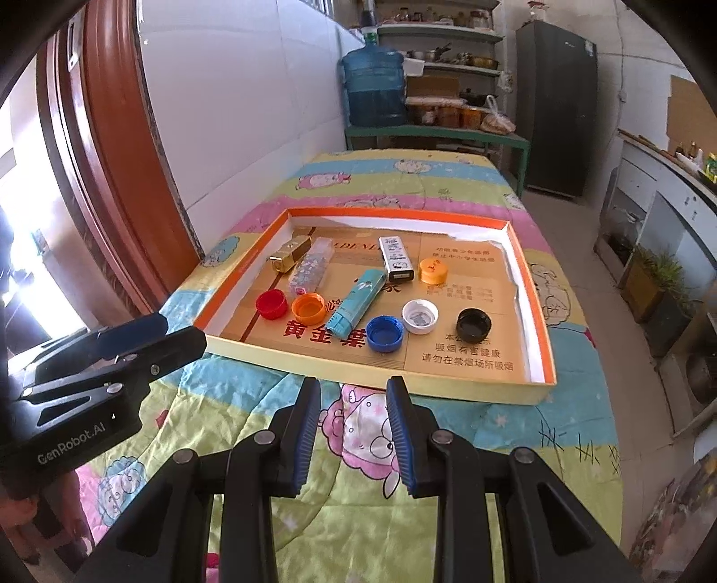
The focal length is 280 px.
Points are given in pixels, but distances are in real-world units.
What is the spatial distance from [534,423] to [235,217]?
50.9 cm

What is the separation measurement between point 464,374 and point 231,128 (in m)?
0.508

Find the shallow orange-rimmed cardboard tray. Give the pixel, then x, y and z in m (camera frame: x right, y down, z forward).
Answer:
[529, 289], at (0.162, -0.023, 0.220)

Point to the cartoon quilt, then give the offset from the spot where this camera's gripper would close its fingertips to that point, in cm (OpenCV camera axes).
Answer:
(448, 184), offset (17.7, -28.3, 33.7)

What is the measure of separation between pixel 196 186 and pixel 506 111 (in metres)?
2.380

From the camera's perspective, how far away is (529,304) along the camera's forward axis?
21.5 centimetres

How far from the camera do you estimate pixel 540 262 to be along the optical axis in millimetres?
287

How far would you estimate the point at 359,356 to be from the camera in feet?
0.724

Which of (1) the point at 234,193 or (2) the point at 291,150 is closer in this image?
(1) the point at 234,193

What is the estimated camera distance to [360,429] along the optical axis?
179mm

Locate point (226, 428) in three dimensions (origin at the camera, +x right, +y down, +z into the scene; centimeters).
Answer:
(-10.0, 9.0, 18.4)

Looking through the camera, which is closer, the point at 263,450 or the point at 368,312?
the point at 263,450

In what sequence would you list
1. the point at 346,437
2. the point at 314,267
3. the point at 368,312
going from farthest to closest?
the point at 314,267 → the point at 368,312 → the point at 346,437

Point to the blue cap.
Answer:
(384, 333)

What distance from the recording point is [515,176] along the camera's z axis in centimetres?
189.8

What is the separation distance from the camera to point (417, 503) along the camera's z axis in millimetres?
139

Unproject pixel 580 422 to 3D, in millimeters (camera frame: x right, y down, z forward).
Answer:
(180, 87, 151)

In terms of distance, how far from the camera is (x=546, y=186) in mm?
1644

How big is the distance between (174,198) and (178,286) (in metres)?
0.126

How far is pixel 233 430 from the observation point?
0.184m
